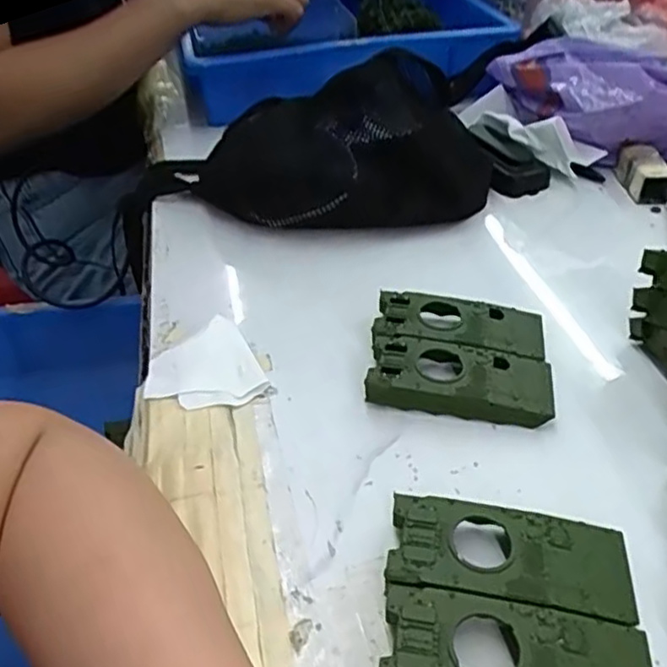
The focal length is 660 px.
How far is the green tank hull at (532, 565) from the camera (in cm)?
29.7
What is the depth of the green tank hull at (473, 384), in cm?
38.8
